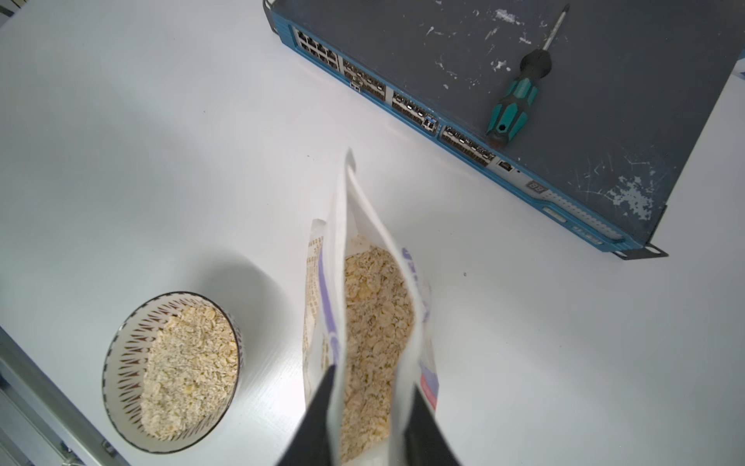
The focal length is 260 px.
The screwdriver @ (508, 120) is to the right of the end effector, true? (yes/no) Yes.
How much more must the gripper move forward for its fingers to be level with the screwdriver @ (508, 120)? Around 18.4 cm to go.
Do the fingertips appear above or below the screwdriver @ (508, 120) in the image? The fingertips appear below the screwdriver @ (508, 120) in the image.
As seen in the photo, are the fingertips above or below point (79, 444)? In the photo, the fingertips are above point (79, 444).
